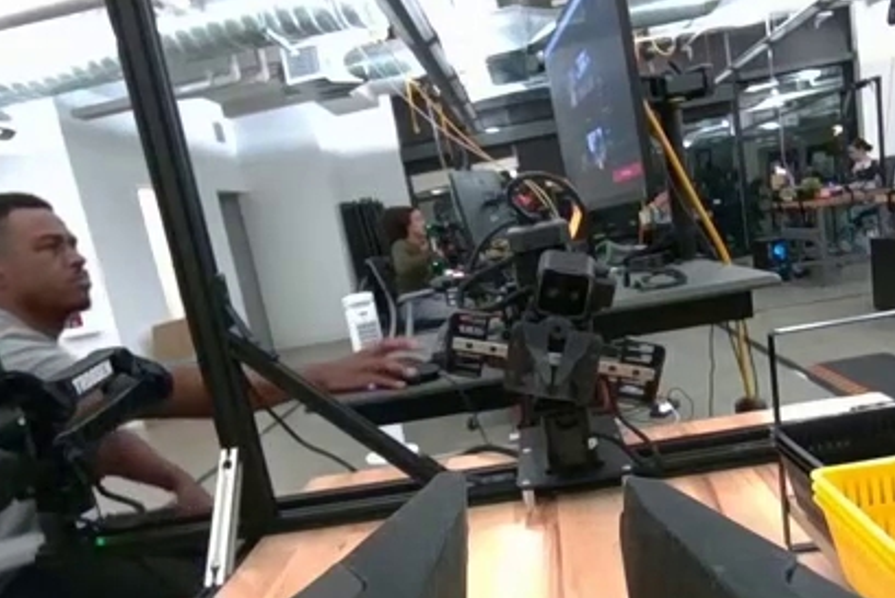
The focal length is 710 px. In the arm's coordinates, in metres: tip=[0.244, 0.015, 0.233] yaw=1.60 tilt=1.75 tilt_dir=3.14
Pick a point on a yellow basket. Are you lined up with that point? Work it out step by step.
Yellow basket: pixel (867, 491)
Where the gripper would land if it went straight down: below the image
Gap right in the image ≈ 0.201 m
Gap up in the image ≈ 0.303 m
Image right, in the arm's axes = (cos(yaw), sin(yaw)) = (cos(1.60), sin(1.60)) = (-0.029, 1.000)
Image up, in the arm's axes = (-sin(yaw), cos(yaw)) = (-1.000, -0.029)
Move = gap right × image right + gap up × image up = 0.201 × (-0.029, 1.000) + 0.303 × (-1.000, -0.029) = (-0.309, 0.192) m
Target = tip + move = (0.244, 0.015) + (-0.309, 0.192) = (-0.065, 0.207) m
Distance to move = √((-0.309)² + 0.192²) = 0.364 m
Lined up (within 0.02 m)? 0.364 ≥ 0.02, so no
